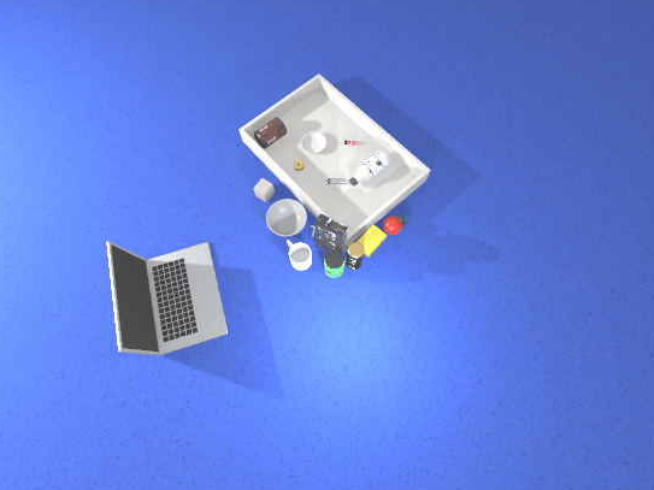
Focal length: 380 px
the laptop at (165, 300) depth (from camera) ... 126 centimetres
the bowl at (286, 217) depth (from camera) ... 137 centimetres
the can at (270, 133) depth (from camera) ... 142 centimetres
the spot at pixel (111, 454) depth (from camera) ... 111 centimetres
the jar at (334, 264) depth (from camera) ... 120 centimetres
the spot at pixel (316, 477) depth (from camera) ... 110 centimetres
